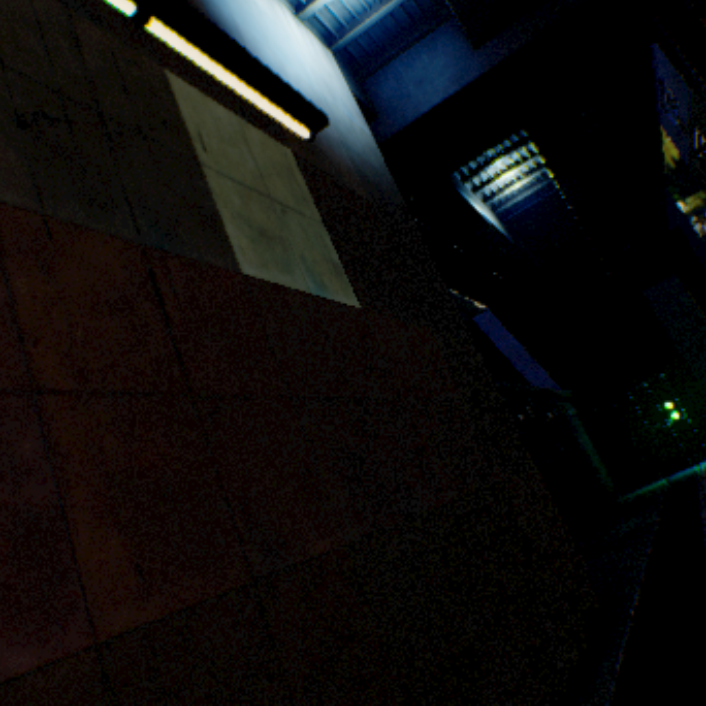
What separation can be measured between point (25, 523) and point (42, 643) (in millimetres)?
621

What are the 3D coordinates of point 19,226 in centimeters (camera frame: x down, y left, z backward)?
(-93, 240, -468)

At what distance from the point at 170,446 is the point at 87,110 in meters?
3.40

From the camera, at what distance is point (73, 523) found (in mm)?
3986

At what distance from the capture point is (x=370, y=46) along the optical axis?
18.6m

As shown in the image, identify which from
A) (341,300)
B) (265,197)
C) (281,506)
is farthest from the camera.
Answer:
(341,300)

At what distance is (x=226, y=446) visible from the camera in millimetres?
5555

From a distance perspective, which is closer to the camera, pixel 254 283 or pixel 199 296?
pixel 199 296

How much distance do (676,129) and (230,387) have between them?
36256 millimetres

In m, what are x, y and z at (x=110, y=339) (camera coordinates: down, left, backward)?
(-0.12, 1.82, -4.95)

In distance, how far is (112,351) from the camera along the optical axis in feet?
16.1

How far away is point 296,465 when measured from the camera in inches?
250

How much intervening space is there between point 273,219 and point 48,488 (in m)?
5.41

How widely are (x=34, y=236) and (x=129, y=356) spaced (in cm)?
110

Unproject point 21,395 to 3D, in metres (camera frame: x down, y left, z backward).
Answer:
(0.24, 2.02, -4.07)

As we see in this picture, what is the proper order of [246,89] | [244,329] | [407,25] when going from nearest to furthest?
1. [246,89]
2. [244,329]
3. [407,25]

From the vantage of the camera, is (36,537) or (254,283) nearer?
(36,537)

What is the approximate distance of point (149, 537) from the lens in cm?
443

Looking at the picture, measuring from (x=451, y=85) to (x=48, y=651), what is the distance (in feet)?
58.5

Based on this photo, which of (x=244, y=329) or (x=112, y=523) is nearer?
(x=112, y=523)

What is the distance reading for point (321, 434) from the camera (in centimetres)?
703

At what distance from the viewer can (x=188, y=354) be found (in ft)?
18.7

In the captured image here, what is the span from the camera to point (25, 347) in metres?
4.25
